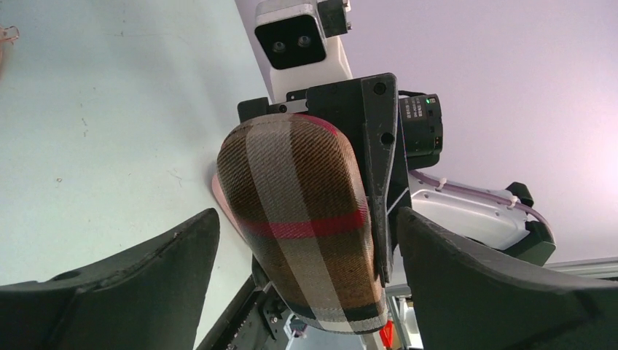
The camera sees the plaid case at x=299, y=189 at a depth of 0.117 meters.
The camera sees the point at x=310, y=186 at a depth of 0.116 meters.
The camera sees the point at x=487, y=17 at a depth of 0.632 meters.
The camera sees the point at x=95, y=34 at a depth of 0.360 meters.
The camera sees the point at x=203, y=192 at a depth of 0.469 meters.
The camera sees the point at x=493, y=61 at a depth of 0.657 meters.
